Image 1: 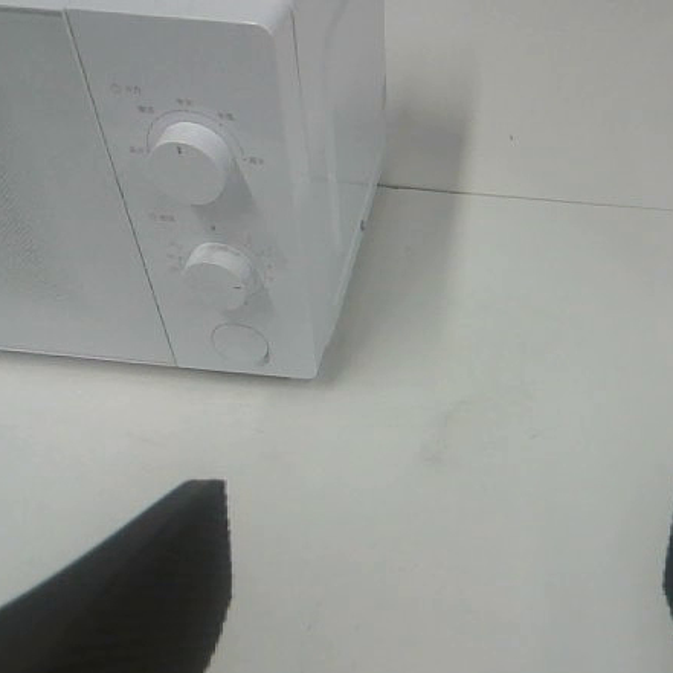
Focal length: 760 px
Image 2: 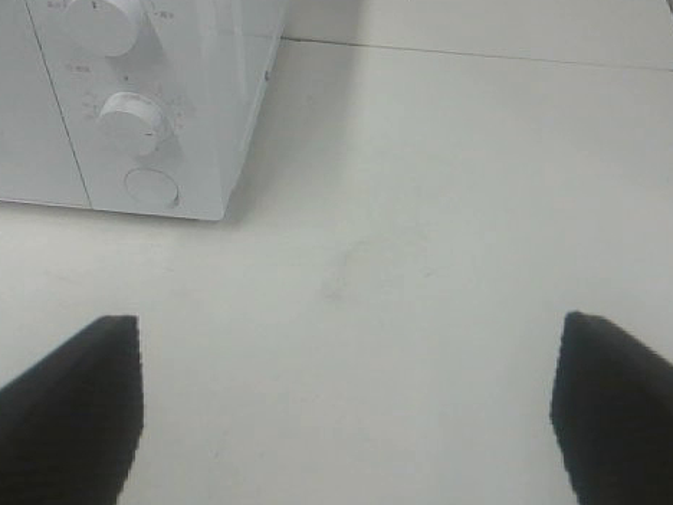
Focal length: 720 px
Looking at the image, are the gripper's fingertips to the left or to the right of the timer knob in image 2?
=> right
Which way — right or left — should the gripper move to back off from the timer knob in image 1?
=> right
